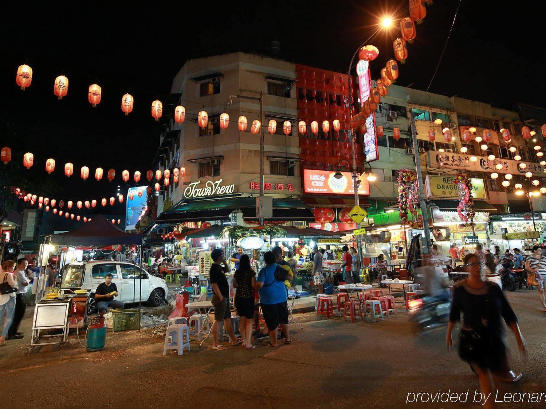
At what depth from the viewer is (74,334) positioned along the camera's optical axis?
8.50 meters

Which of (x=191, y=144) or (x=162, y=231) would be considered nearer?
(x=191, y=144)

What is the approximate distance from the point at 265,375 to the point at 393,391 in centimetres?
184

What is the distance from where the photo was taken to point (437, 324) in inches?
260

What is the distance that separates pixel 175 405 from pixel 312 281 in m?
11.7

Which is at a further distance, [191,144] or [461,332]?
[191,144]

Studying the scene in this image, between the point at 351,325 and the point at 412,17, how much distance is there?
8.81m

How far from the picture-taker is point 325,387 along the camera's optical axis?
176 inches

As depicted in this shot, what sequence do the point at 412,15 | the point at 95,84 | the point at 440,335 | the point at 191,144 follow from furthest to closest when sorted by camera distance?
the point at 191,144 > the point at 95,84 > the point at 412,15 > the point at 440,335

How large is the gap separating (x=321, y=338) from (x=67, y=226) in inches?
2195

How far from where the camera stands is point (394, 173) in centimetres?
2463

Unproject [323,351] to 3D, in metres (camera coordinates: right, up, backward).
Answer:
(0.94, -2.77, -6.16)

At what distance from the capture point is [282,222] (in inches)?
822

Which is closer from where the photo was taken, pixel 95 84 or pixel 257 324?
pixel 257 324

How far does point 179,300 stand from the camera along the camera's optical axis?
27.3 feet

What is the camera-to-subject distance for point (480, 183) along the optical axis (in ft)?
82.8

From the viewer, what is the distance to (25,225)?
4013 centimetres

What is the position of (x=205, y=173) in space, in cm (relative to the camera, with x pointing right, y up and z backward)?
(-445, 205, -2134)

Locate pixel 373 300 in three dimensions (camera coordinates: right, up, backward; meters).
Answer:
(2.73, -2.62, -8.93)

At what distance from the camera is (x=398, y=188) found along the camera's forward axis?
21855 millimetres

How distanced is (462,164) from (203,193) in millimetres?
19933

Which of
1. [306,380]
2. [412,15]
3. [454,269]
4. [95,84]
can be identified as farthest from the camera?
[454,269]

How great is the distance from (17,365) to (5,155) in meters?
15.9
